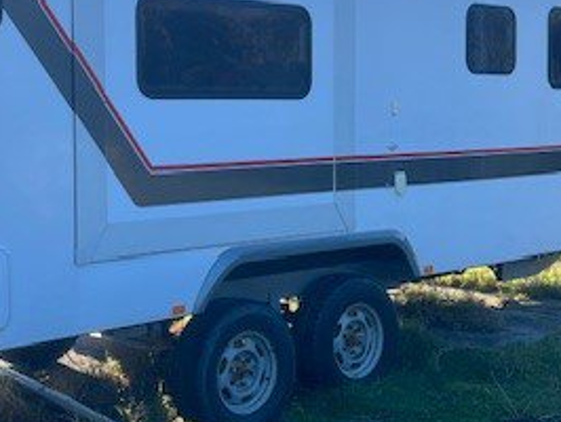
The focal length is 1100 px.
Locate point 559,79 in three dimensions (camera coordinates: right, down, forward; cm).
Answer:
(209, -99, 842)

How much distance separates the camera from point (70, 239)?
5.22 metres

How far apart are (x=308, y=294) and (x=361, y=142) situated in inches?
38.7

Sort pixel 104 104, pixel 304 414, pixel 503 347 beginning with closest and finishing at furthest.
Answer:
pixel 104 104 → pixel 304 414 → pixel 503 347

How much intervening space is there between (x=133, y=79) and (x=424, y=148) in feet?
7.87

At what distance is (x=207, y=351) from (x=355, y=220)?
138 centimetres

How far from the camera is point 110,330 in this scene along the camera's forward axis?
5.60 meters

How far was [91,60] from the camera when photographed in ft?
17.4

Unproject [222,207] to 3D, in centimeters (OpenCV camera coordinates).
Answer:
(-32, -2, 600)

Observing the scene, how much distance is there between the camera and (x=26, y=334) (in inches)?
199

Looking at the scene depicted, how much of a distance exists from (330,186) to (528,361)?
2.03 meters

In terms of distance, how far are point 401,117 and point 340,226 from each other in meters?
0.88

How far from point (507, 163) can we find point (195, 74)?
2965 mm

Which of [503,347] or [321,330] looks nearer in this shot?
[321,330]

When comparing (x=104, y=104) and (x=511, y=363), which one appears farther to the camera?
(x=511, y=363)

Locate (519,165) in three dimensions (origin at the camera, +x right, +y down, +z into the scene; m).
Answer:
(1.71, -0.33, 8.05)

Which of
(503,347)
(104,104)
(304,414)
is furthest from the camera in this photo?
(503,347)

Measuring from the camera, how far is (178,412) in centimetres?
611

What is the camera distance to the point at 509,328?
8908mm

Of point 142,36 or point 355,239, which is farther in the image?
point 355,239

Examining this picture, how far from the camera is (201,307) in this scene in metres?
5.94

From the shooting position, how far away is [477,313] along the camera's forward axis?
8925mm

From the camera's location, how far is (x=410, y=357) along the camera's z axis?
7558 mm
